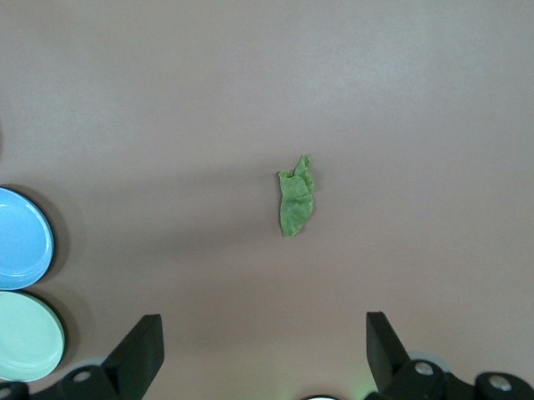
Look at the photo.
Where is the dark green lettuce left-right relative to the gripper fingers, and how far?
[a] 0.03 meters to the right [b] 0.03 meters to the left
[a]
